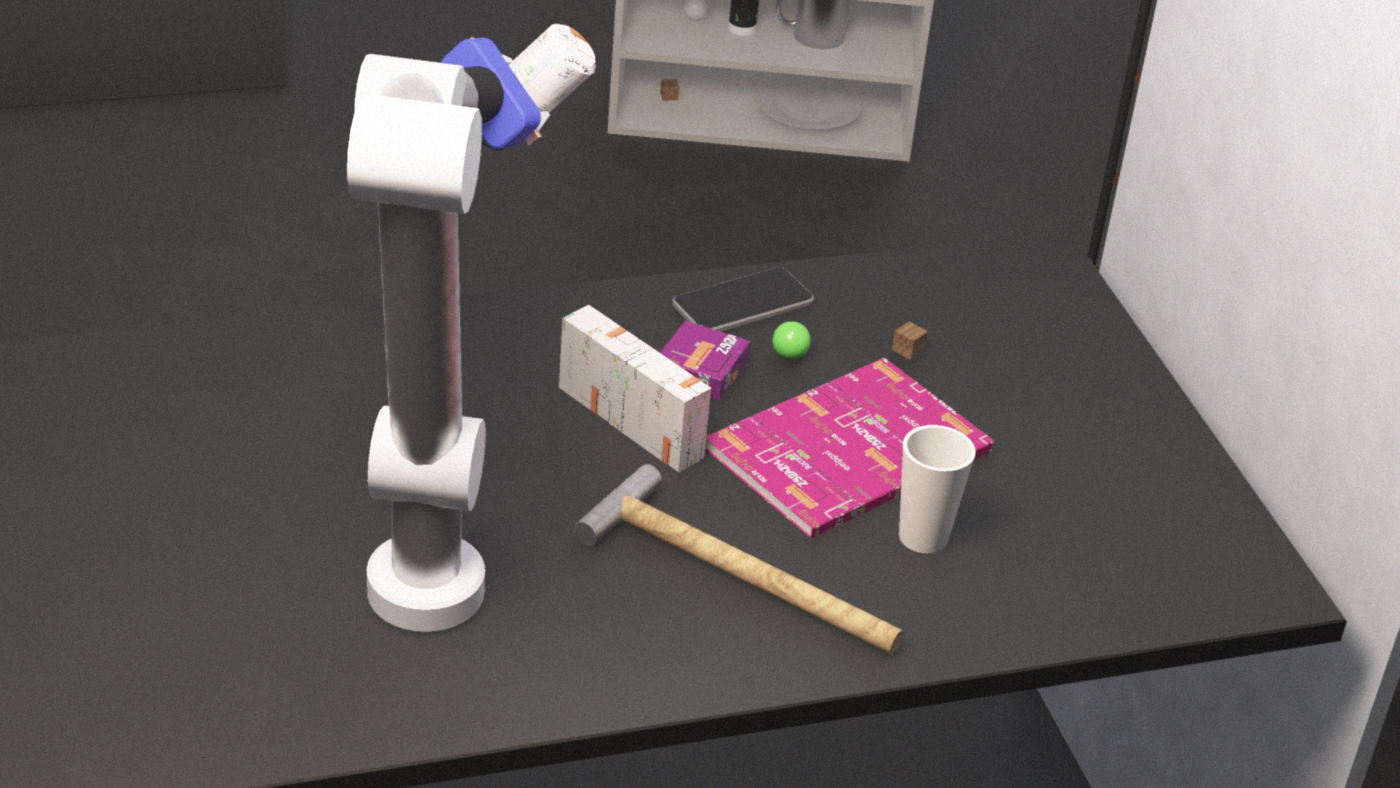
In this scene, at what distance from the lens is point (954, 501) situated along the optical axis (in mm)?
2310

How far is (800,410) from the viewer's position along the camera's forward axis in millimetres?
2489

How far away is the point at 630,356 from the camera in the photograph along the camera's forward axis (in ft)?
7.913

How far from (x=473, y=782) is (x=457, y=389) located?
1.053 metres

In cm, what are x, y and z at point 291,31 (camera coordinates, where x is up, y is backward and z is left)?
(65.7, -441.9, 74.0)

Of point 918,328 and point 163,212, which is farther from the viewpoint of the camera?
point 163,212

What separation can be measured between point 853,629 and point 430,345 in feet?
1.637

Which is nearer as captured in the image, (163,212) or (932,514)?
(932,514)

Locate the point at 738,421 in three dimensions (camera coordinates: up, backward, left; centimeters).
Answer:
(-2.8, -248.9, -3.9)

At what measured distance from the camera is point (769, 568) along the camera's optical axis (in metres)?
2.275

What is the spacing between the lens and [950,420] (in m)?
2.495

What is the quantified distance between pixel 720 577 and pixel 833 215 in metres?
1.849

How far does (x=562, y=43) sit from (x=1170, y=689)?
3.438 ft

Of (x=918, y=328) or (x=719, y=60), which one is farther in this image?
(x=719, y=60)

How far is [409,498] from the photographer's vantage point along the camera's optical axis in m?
2.131

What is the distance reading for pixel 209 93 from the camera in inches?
166.49

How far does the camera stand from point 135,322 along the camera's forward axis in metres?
3.691

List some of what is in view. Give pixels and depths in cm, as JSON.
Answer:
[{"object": "phone", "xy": [743, 300], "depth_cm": 264.5}]
